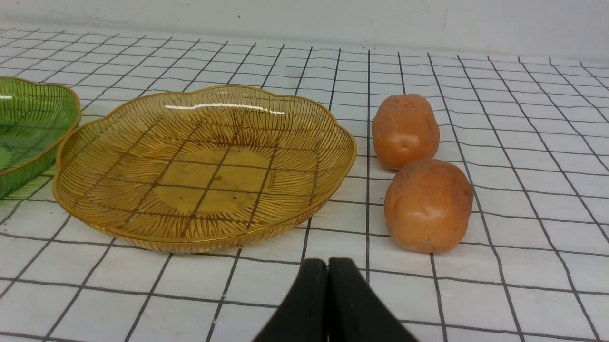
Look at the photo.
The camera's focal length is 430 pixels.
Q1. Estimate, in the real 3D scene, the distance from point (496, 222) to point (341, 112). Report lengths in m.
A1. 0.241m

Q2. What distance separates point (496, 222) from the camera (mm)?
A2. 369mm

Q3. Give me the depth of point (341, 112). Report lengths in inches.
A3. 21.2in

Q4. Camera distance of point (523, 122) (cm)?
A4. 53.4cm

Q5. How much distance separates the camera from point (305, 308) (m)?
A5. 0.088m

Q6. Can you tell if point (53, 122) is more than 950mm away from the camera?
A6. No

